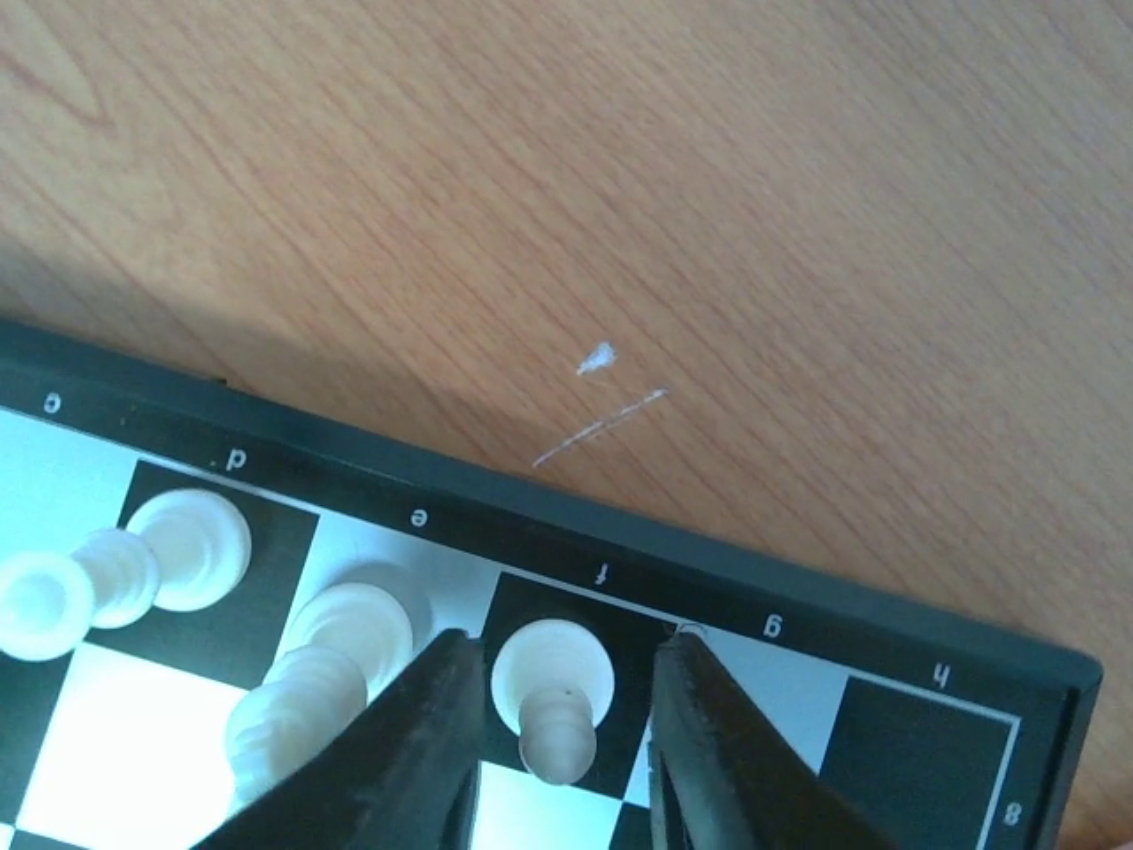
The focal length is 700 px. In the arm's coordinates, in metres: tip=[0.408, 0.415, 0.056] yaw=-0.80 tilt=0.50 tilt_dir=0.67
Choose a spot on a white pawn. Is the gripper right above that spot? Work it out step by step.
White pawn: pixel (553, 673)
Going straight down, the gripper lands at: (570, 644)
Error right in the picture ≈ -0.003 m
Error up in the picture ≈ -0.004 m
Picture right, in the arm's axes = (cos(yaw), sin(yaw)) = (cos(-0.80), sin(-0.80)) = (0.697, -0.717)
Picture up, in the arm's axes = (-sin(yaw), cos(yaw)) = (0.717, 0.697)
Move = error right × picture right + error up × picture up = -0.003 × (0.697, -0.717) + (-0.004) × (0.717, 0.697) = (-0.005, -0.001) m
Goal = tip + move = (0.408, 0.415) + (-0.005, -0.001) = (0.403, 0.414) m
Length of the move = √((-0.005)² + (-0.001)²) = 0.005 m
Lined up (within 0.02 m)? 0.005 < 0.02, so yes
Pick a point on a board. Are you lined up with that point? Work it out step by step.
Board: pixel (942, 718)
Going straight down, the gripper lands at: (570, 644)
Error right in the picture ≈ 0.065 m
Error up in the picture ≈ -0.016 m
Picture right, in the arm's axes = (cos(yaw), sin(yaw)) = (cos(-0.80), sin(-0.80)) = (0.697, -0.717)
Picture up, in the arm's axes = (-sin(yaw), cos(yaw)) = (0.717, 0.697)
Move = error right × picture right + error up × picture up = 0.065 × (0.697, -0.717) + (-0.016) × (0.717, 0.697) = (0.034, -0.058) m
Goal = tip + move = (0.408, 0.415) + (0.034, -0.058) = (0.442, 0.357) m
Length of the move = √(0.034² + (-0.058)²) = 0.067 m
Lined up (within 0.02 m)? 0.067 ≥ 0.02, so no
